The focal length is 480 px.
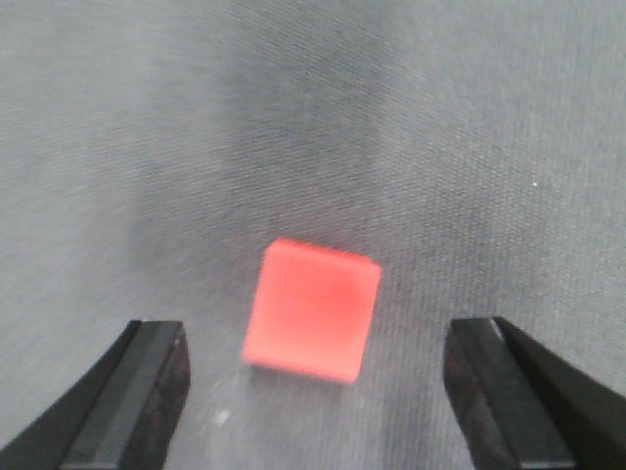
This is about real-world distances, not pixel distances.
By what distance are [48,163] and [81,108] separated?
22 mm

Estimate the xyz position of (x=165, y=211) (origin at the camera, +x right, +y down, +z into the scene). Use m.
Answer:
(-0.052, -0.002, 0.170)

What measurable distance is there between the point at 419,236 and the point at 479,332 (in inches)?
2.83

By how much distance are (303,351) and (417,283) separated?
0.161 feet

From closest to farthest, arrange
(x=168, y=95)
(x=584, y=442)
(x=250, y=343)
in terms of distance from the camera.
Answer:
(x=584, y=442)
(x=250, y=343)
(x=168, y=95)

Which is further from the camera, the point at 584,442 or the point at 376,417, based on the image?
the point at 376,417

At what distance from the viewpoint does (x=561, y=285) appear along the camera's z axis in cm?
17.4

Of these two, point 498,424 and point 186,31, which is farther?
point 186,31

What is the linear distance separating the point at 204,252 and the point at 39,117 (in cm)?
7.3

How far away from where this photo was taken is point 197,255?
0.559 feet

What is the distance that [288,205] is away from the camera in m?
0.171

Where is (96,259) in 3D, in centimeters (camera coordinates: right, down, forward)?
(-7.6, 1.5, 17.0)

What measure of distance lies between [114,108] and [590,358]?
19.0 centimetres

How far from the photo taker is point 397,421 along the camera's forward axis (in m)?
0.172

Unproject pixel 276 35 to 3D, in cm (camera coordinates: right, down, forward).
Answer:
(-1.3, -6.4, 17.0)

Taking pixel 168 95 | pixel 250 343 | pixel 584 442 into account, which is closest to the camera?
pixel 584 442

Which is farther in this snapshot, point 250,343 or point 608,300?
point 608,300

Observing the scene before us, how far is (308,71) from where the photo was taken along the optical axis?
171 mm

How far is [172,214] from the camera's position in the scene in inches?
6.71

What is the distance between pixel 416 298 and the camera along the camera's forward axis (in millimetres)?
172

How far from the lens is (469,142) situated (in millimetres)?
172

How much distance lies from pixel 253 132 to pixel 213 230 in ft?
0.123

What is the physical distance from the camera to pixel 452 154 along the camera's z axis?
0.172 m
